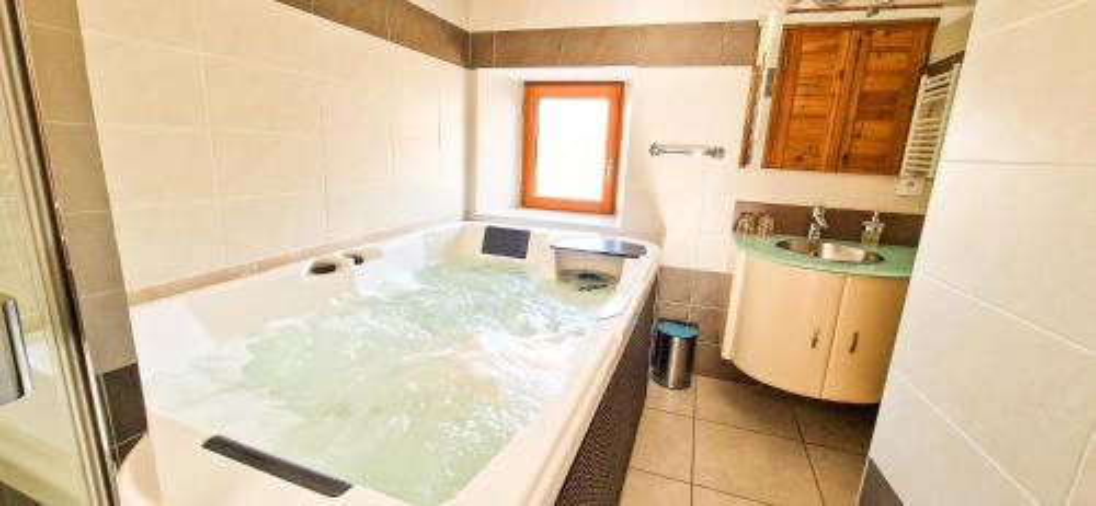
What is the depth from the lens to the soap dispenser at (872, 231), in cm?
195.5
